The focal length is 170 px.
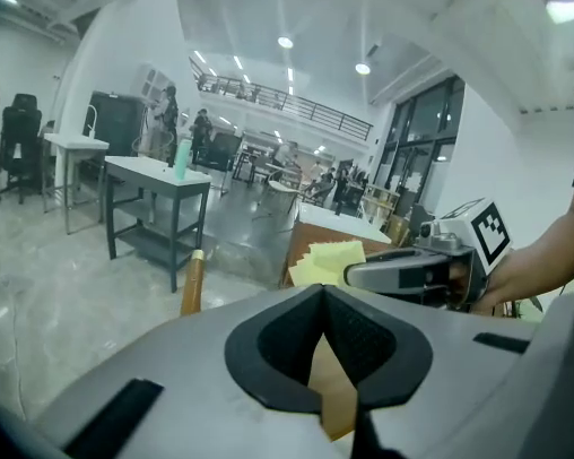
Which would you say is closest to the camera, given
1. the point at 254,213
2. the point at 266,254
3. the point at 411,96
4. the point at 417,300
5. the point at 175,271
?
the point at 417,300

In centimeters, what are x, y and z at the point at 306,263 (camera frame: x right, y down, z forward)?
(2.0, 3.6, 17.5)

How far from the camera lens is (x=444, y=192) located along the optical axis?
7.253 ft

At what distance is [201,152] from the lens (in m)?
2.50

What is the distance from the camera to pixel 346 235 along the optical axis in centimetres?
96.5

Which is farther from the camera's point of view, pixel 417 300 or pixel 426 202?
pixel 426 202

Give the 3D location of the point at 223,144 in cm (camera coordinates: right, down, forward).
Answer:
(-107.6, -133.7, 253.1)

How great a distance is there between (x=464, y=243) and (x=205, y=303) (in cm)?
137.5

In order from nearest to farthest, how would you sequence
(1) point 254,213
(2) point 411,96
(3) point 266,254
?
(3) point 266,254 → (1) point 254,213 → (2) point 411,96

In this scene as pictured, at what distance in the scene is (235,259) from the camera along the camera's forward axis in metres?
1.48

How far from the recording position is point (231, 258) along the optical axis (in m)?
1.48

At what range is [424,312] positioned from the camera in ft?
0.20

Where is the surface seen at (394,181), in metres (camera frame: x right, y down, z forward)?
(3.122, -1.351, 4.194)

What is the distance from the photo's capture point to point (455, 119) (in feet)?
6.91

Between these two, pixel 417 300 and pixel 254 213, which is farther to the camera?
pixel 254 213

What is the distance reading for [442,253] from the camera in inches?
5.33

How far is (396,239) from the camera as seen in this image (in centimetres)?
256.1

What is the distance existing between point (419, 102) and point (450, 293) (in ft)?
20.24

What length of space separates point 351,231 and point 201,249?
4.059ft

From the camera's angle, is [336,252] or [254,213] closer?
[336,252]

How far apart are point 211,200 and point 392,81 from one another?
6134 millimetres

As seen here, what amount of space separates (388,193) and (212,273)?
3039mm

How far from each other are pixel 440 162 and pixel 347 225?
363.1cm
